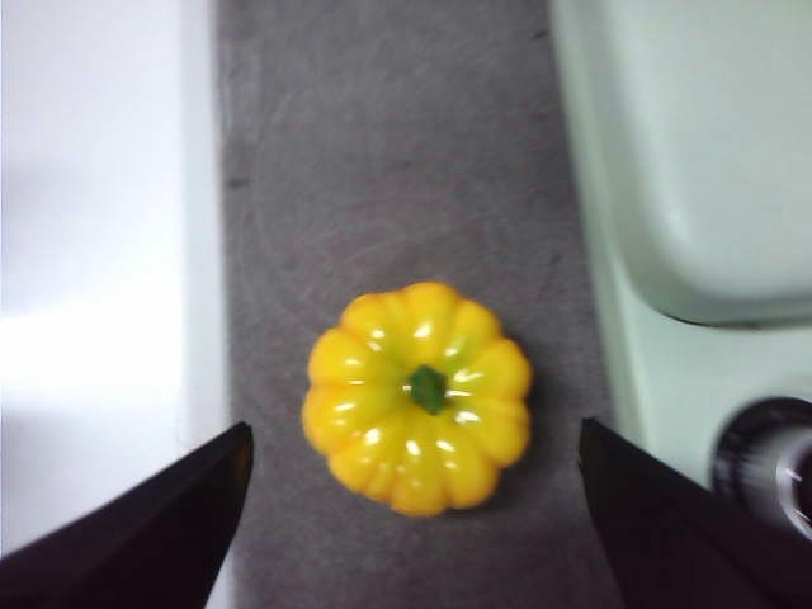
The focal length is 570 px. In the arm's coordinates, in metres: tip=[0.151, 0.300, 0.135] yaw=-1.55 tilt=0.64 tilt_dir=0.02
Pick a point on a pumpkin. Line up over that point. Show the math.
Pumpkin: pixel (419, 397)
Spot straight below the gripper: (416, 446)
Offset right in the picture ≈ 0.000 m
Offset up in the picture ≈ 0.015 m
Picture right, in the arm's axes = (cos(yaw), sin(yaw)) = (cos(-1.55), sin(-1.55)) = (0.021, -1.000)
Picture up, in the arm's axes = (-sin(yaw), cos(yaw)) = (1.000, 0.021)
Move = offset right × picture right + offset up × picture up = 0.000 × (0.021, -1.000) + 0.015 × (1.000, 0.021) = (0.015, 0.000) m
Goal = tip + move = (0.151, 0.300) + (0.015, 0.000) = (0.166, 0.300) m
Length of the move = √(0.015² + 0.000²) = 0.015 m
Lined up before moving (within 0.02 m)? 0.015 < 0.02, so yes
